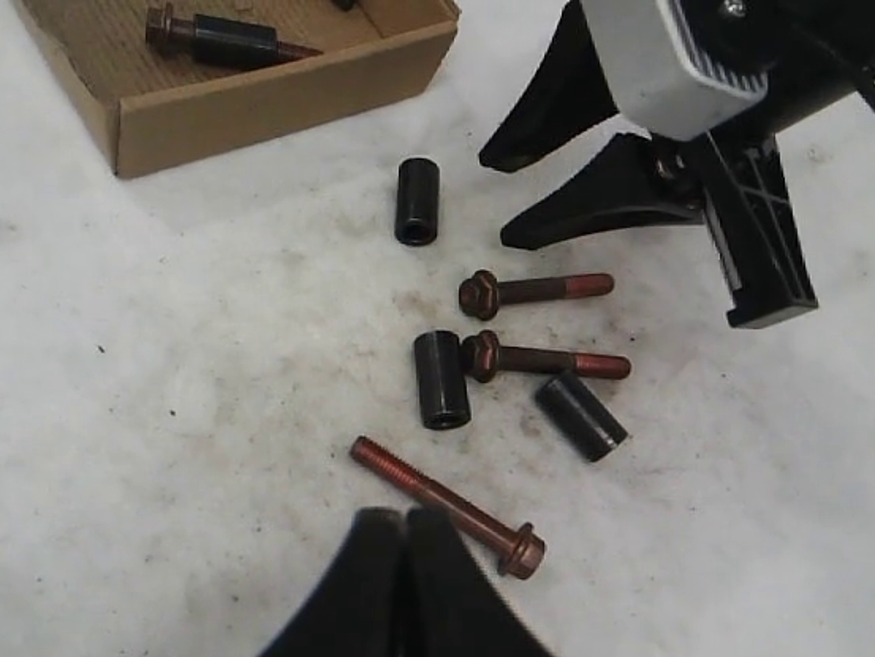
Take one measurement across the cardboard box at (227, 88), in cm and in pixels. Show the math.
Physical span ≈ 15.3 cm
Opposite edges: (65, 88), (423, 88)
Span in the image = 423 - 65 = 358 px
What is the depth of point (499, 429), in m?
0.295
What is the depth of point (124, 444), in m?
0.252
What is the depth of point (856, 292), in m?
0.391
